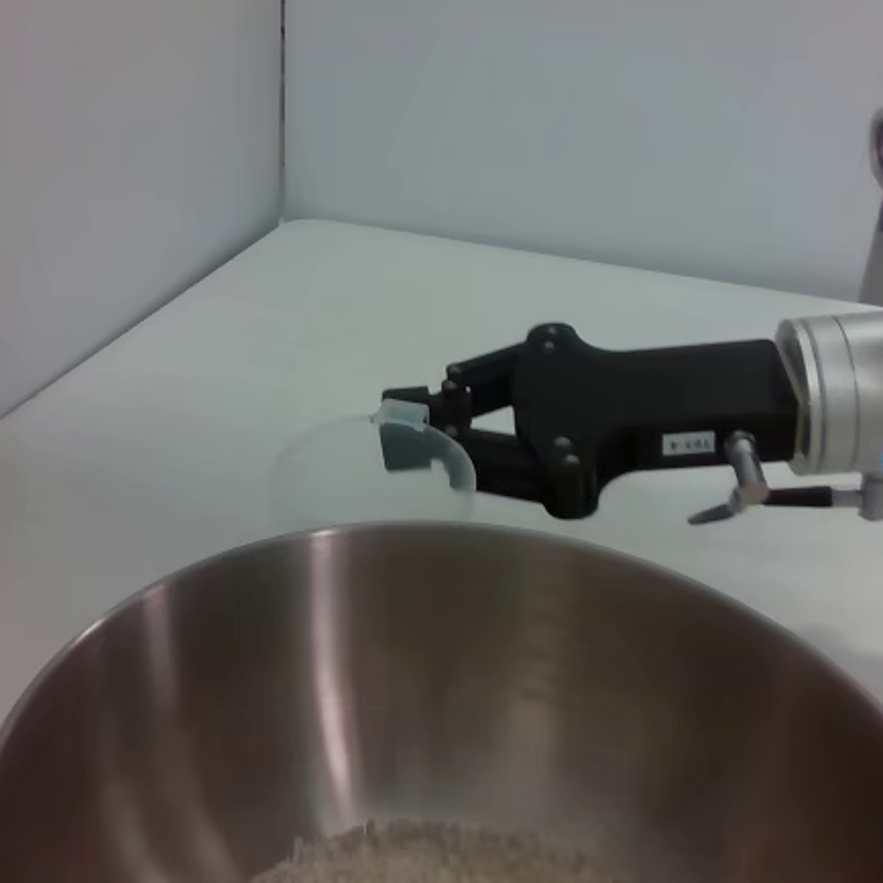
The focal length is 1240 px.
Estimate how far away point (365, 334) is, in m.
0.716
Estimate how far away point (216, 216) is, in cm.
79.8
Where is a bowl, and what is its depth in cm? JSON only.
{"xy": [318, 684], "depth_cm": 38.1}
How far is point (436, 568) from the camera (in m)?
0.383
